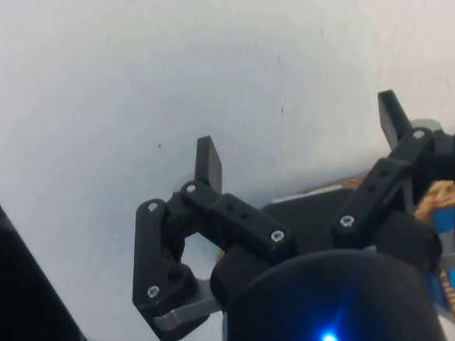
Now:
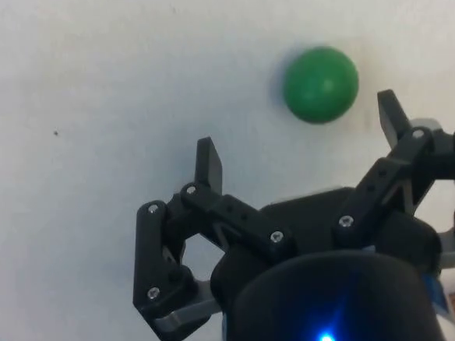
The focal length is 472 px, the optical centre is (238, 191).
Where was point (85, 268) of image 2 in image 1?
[88, 98]
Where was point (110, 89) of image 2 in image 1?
out of view
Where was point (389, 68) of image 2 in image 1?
out of view
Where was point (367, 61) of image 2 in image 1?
out of view
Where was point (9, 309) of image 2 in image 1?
[8, 150]
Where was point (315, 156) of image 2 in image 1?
out of view
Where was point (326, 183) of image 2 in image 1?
out of view
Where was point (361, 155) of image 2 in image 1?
out of view
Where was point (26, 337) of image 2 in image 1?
[24, 187]
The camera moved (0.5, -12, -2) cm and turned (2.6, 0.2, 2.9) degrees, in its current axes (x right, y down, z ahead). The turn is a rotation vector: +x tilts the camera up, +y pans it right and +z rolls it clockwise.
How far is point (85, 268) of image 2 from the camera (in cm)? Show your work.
Same point in image 1: (88, 98)
Lens distortion: small
Without the rotation = (88, 98) rotated by (-2.6, -0.2, -2.9) degrees = (83, 128)
Shift in y = 128 − 268 = -140 px
Pixels from centre = 128 − 191 = -63 px
Depth = (focal length × move down − pixels from centre × move ahead) / shift = (472 × (-12) − (-63) × (-2)) / (-140) = (-5664 − 126) / (-140) = -5790 / (-140) = 41.4 cm
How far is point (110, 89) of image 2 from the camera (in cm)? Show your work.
Same point in image 1: out of view, so can't triangulate
Estimated depth ≈ 31.4 cm
